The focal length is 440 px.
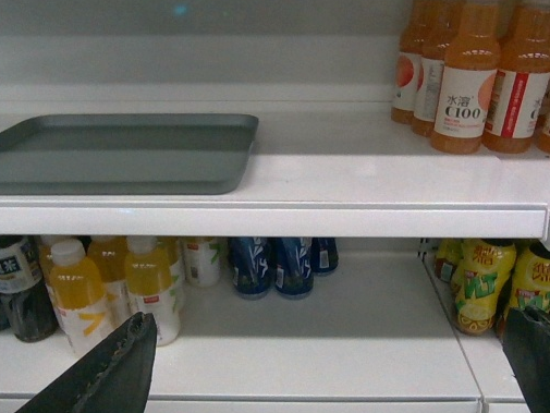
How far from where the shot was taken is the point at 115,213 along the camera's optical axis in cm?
45.3

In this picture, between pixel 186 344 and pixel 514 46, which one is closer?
pixel 514 46

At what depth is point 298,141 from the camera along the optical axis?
24.85 inches

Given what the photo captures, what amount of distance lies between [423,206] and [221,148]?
0.277 metres

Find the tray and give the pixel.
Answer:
(104, 153)

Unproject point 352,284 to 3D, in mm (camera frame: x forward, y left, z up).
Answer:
(807, -146, -147)

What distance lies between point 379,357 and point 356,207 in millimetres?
316

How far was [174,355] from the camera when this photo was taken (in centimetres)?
66.1

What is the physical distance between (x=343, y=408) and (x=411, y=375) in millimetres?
113

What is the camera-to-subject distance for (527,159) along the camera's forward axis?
1.816 feet

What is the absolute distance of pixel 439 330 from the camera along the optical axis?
69.5 centimetres

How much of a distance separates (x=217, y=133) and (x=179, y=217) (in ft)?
0.760

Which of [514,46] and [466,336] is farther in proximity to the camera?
[466,336]

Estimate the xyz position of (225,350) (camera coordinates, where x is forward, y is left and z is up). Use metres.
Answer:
(0.669, 0.075, -0.223)

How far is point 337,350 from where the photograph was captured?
66.4 centimetres

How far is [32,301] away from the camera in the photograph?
670mm

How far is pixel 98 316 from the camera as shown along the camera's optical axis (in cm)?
62.6

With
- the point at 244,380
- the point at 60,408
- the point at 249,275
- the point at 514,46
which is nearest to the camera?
the point at 60,408

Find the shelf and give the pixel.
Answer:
(369, 191)
